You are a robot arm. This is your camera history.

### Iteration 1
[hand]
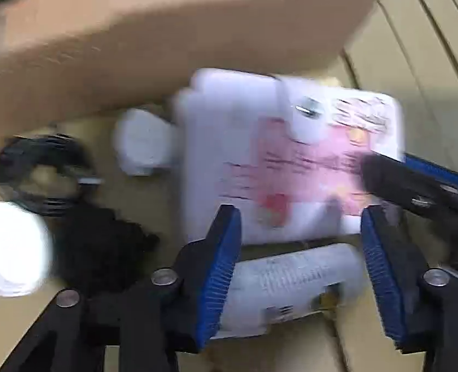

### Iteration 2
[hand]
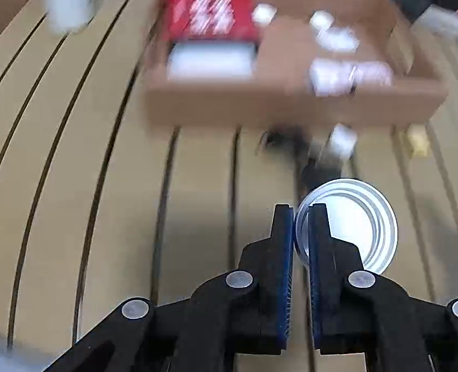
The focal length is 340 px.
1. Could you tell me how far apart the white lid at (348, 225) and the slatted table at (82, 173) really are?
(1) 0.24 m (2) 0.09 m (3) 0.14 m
1
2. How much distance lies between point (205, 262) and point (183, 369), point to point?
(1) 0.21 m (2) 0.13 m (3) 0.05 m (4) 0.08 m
1
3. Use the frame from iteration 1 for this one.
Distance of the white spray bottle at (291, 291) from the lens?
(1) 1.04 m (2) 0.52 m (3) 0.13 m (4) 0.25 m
3
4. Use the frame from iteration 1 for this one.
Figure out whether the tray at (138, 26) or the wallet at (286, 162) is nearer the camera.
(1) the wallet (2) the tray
2
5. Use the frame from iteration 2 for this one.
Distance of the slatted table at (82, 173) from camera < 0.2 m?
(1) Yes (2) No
2
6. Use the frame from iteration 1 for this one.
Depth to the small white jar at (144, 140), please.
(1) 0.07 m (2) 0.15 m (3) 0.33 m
2
